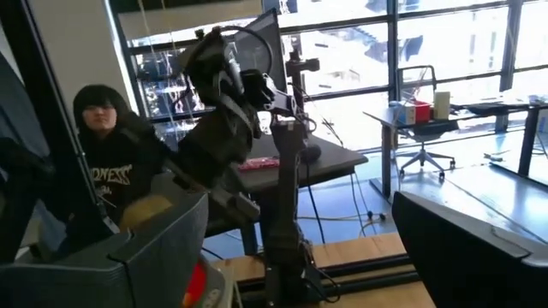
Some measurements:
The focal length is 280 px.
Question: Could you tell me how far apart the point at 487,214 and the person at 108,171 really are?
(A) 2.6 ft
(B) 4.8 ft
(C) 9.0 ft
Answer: C

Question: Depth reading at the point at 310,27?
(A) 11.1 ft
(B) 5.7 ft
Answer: A

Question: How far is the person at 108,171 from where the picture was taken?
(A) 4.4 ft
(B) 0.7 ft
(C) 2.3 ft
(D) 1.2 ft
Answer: A

